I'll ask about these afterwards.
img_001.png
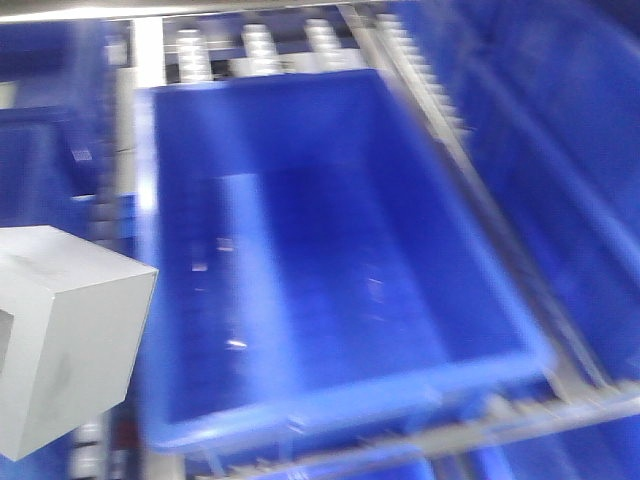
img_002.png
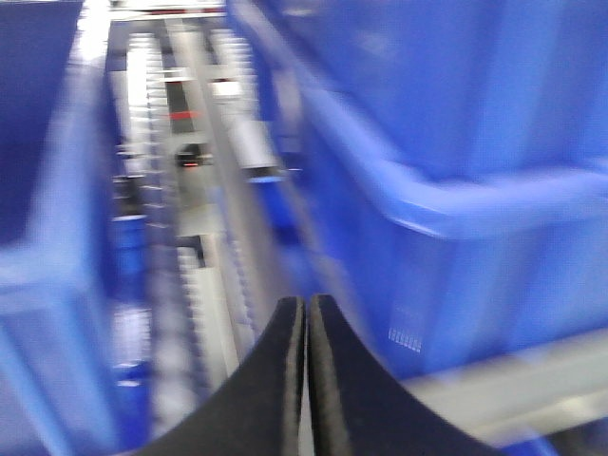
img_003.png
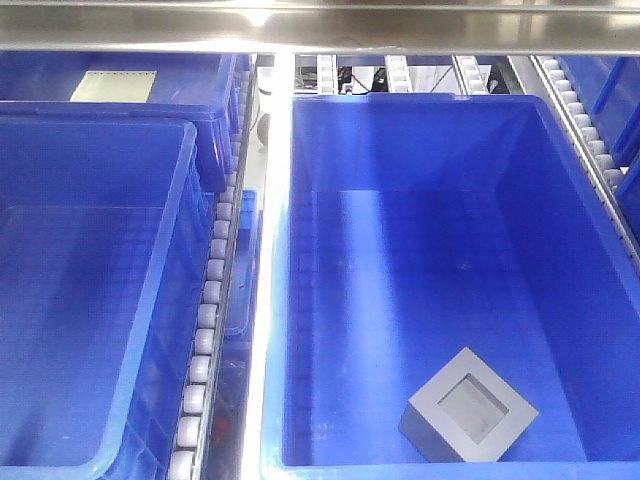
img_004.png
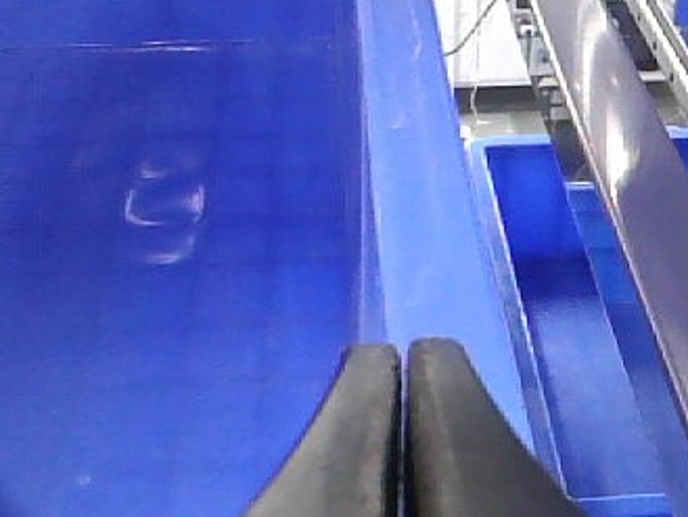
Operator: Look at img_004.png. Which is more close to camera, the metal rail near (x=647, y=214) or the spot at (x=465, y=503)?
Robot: the spot at (x=465, y=503)
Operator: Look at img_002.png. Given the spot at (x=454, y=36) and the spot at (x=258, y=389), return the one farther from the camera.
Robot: the spot at (x=454, y=36)
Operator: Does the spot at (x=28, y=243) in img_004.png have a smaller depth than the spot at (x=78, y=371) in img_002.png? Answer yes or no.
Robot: no
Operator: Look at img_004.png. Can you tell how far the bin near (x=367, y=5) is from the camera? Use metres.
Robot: roughly 0.239 m
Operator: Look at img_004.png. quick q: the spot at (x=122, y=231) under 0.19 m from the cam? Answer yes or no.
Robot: no
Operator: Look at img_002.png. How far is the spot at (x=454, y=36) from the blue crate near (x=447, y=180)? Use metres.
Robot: roughly 0.083 m
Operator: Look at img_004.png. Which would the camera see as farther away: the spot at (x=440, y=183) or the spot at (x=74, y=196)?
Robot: the spot at (x=74, y=196)
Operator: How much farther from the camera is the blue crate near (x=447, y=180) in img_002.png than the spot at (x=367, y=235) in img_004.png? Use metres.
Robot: 0.063 m
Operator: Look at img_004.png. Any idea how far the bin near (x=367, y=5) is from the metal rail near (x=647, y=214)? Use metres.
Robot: roughly 0.208 m
